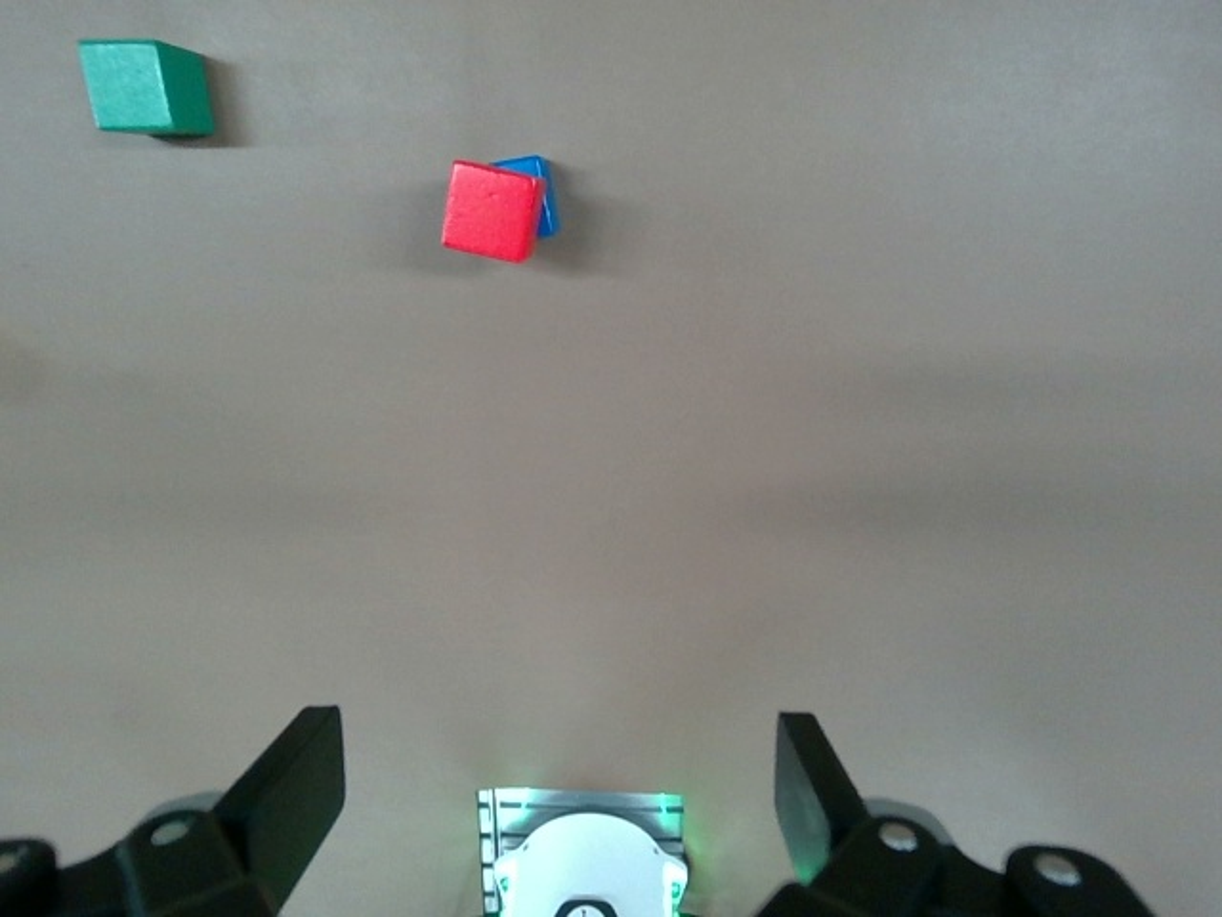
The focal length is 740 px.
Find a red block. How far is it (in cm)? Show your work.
Position in the image: (493, 205)
Endpoints: (447, 202), (537, 221)
Span in pixels = sqrt((537 - 447)^2 + (221 - 202)^2) = 92 px
Physical span ≈ 5.3 cm
Depth = focal length * physical span / span in pixels = 740 * 5.3 / 92 = 42.6 cm
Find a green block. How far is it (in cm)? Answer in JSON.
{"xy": [146, 85], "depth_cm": 44.2}
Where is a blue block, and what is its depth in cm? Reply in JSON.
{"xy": [527, 163], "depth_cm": 46.5}
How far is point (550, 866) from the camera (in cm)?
65.8
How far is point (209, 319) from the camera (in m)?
0.540
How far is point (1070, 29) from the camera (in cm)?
47.2
